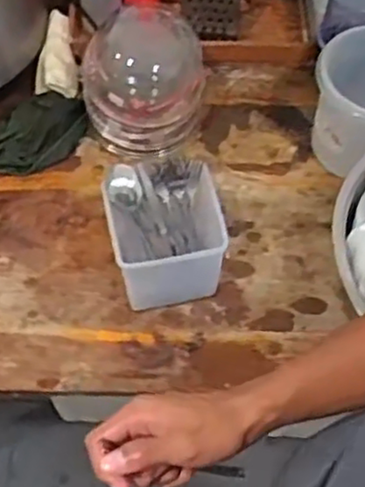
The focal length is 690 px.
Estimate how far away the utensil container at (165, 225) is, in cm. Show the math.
Endpoints: (153, 160), (183, 302)
True span ≈ 19.2 cm
Span in pixels = √((183 - 153)² + (302 - 160)²) = 145 px
Distance = focal length · true span / span in pixels = 690 · 19.2 / 145 = 91.4 cm
